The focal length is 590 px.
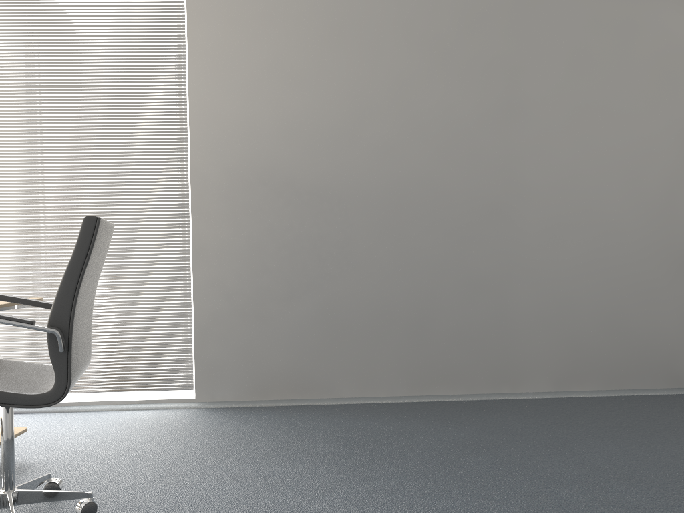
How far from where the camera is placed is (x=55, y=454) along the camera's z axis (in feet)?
9.01

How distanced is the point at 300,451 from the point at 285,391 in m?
0.86

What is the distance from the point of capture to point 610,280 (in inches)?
143

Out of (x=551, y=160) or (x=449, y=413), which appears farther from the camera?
(x=551, y=160)

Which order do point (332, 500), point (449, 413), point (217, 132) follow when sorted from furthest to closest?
point (217, 132), point (449, 413), point (332, 500)

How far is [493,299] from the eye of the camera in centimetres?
360

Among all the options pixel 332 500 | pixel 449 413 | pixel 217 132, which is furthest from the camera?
pixel 217 132

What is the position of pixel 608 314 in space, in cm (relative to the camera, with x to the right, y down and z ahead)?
(163, 36, 363)

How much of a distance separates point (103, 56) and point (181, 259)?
1304mm

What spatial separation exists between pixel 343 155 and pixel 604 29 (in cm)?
178

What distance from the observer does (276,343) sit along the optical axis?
355 centimetres

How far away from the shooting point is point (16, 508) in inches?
85.2

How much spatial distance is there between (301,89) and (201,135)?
2.16 feet

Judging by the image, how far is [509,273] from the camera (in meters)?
3.60

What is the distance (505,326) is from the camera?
3.60m

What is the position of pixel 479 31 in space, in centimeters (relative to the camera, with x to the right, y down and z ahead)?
(83, -136, 358)

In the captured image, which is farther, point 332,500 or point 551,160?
point 551,160

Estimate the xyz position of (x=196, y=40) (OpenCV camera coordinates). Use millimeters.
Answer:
(-862, -1282, 3514)

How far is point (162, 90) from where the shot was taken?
358 centimetres

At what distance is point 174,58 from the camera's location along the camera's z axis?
11.7 feet

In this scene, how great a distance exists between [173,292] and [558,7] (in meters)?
2.91

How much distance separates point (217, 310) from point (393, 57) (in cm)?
185
